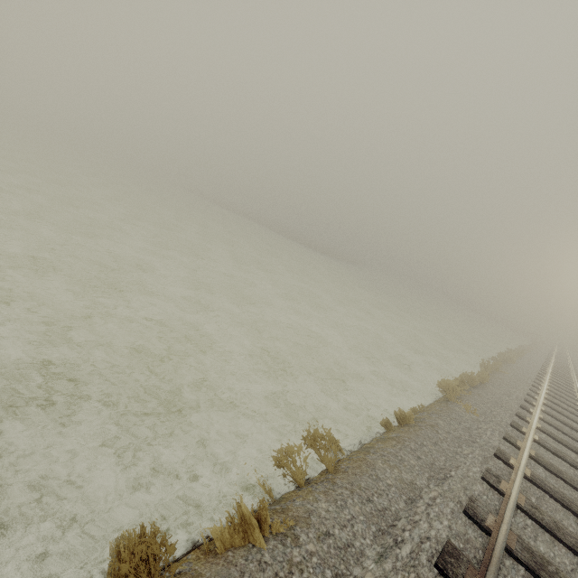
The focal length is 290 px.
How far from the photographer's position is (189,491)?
4.48 m

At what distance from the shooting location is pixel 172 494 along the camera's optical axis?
435cm

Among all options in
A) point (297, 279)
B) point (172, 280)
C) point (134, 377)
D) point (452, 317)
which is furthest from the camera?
point (452, 317)

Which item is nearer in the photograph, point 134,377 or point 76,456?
point 76,456

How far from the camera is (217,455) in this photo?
5.25 m

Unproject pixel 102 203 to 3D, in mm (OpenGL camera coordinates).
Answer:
(-12826, 5869, -19875)

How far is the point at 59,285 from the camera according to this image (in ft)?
27.8

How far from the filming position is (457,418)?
8.02m

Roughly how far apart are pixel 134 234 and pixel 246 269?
6607 mm

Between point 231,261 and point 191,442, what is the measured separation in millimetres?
14631

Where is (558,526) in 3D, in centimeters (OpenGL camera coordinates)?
(469, -414, -503)

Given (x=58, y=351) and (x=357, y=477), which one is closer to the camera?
(x=357, y=477)

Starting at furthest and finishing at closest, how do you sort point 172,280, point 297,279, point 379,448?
1. point 297,279
2. point 172,280
3. point 379,448

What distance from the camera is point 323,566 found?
124 inches

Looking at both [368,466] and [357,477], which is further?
[368,466]

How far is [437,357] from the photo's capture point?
16.4 metres

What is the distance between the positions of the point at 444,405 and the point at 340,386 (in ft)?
10.8

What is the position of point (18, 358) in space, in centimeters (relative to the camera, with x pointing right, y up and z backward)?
(-518, -132, -554)

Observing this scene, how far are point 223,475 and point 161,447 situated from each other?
3.86 ft

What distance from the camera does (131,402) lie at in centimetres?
562
